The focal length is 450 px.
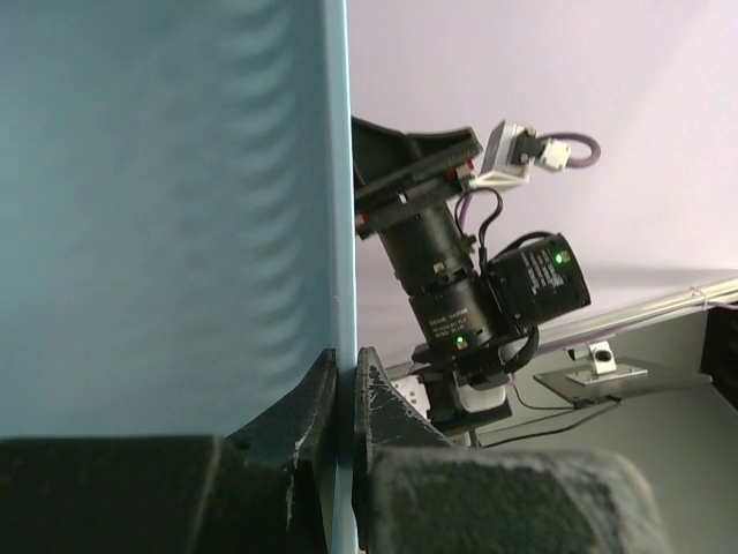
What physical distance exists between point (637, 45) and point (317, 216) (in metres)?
0.639

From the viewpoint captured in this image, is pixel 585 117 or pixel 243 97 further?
pixel 585 117

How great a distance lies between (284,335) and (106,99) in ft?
0.443

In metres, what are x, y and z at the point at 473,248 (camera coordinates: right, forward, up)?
(0.076, 0.345, 0.025)

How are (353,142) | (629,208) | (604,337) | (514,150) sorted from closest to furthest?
(353,142)
(514,150)
(629,208)
(604,337)

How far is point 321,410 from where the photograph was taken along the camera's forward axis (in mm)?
92

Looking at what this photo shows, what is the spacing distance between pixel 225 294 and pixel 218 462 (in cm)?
19.8

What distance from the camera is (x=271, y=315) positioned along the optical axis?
0.220m

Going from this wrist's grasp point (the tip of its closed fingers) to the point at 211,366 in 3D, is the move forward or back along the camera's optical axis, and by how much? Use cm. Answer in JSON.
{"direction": "forward", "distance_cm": 8.2}

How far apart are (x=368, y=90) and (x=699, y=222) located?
0.604 m

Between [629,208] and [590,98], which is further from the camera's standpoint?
[629,208]

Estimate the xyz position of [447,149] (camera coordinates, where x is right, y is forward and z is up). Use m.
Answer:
(0.047, 0.290, 0.085)

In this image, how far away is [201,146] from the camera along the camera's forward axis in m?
0.206

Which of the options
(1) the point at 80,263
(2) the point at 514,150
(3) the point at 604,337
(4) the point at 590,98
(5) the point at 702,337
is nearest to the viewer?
(1) the point at 80,263

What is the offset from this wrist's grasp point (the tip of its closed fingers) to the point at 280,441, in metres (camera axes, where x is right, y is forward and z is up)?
(-0.007, -0.074, -0.002)

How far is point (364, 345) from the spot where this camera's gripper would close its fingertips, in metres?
0.647

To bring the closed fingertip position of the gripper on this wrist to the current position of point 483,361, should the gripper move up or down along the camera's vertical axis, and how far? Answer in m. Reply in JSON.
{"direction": "down", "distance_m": 0.040}

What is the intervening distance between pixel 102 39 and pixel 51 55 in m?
0.024

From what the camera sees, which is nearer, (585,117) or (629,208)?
(585,117)

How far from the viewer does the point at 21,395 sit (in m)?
0.228

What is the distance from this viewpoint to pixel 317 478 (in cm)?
6.8

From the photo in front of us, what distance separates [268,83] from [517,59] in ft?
1.723

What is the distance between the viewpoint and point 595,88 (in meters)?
0.638

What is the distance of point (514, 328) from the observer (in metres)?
0.329

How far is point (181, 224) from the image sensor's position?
0.217 m

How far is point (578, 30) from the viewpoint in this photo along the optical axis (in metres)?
0.599

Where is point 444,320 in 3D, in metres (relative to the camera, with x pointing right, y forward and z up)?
(0.052, 0.338, -0.030)
